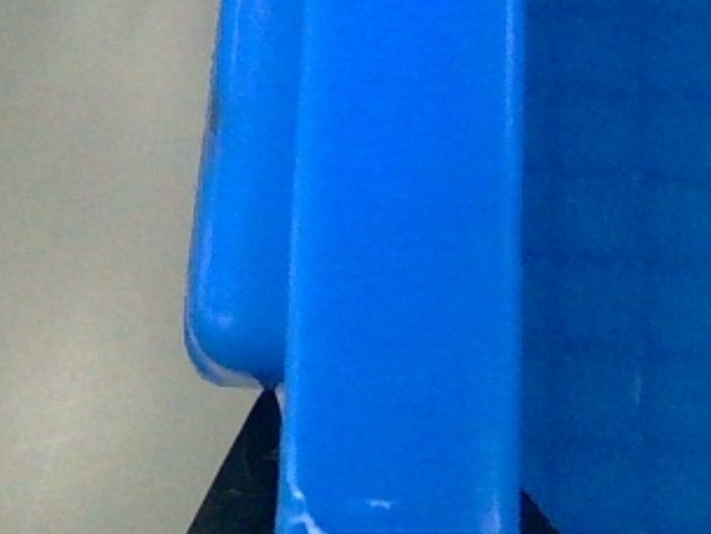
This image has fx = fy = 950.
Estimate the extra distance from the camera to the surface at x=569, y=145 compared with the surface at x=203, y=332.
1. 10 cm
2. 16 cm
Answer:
2. 16 cm
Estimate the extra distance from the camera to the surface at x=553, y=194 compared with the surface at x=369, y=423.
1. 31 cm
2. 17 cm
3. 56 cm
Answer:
2. 17 cm
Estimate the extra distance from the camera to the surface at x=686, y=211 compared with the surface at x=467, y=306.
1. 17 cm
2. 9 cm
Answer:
1. 17 cm
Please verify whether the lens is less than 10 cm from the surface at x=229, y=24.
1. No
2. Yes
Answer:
2. Yes
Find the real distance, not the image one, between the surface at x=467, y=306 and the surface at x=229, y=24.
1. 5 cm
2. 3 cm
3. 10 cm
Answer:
2. 3 cm
